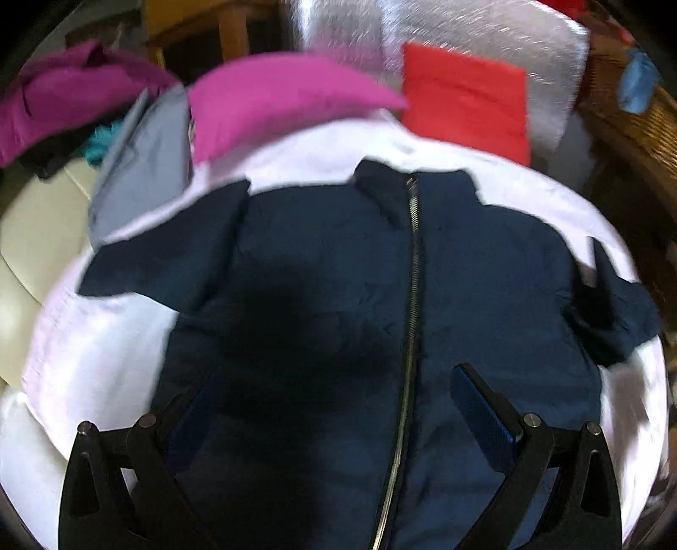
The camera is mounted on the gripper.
The camera sees the navy jacket near (321, 271) at a depth of 24.5 cm.
Measured from the camera, the pink pillow near (271, 102) is 30.7 cm away.
The distance between the lens and the spot at pixel (499, 208) is 27.3 cm.
A string stretched from the red pillow near (461, 102) to the pink pillow near (271, 102) would measure 47.8 cm.
